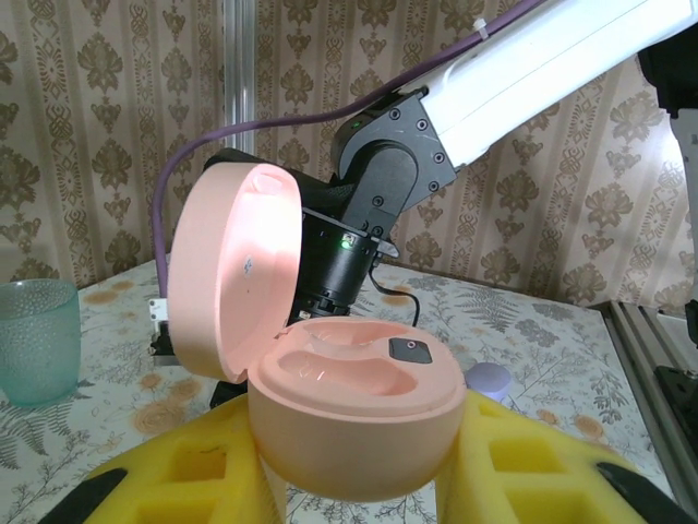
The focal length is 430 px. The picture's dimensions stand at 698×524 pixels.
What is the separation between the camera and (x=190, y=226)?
2.49 inches

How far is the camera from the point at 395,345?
8.6cm

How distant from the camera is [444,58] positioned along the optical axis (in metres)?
0.266

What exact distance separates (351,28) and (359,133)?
0.580m

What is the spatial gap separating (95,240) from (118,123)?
172 mm

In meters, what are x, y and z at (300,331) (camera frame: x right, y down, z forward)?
(-0.011, 0.014, 0.087)

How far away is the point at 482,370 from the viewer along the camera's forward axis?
44.9cm

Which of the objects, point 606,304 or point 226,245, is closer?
point 226,245

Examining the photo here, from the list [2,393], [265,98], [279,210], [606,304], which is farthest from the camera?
[265,98]

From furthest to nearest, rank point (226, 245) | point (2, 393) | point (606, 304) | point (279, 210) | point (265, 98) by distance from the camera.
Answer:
1. point (265, 98)
2. point (606, 304)
3. point (2, 393)
4. point (279, 210)
5. point (226, 245)

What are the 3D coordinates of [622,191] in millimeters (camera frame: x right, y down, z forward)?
(422, -111, 660)

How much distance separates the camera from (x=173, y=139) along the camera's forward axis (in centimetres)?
71.5

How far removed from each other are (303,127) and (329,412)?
808 millimetres

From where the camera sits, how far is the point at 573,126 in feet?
2.151

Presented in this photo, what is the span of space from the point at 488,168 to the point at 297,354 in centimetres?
70.6

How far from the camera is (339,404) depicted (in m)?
0.061

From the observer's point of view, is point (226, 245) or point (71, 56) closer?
point (226, 245)

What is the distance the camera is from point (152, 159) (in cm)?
68.1

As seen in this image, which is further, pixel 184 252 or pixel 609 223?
pixel 609 223

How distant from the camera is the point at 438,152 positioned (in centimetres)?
25.5

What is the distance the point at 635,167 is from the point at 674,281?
0.196 metres

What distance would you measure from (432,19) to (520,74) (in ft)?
1.686

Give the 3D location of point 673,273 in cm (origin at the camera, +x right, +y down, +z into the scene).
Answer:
(51.2, 1.7, 67.1)
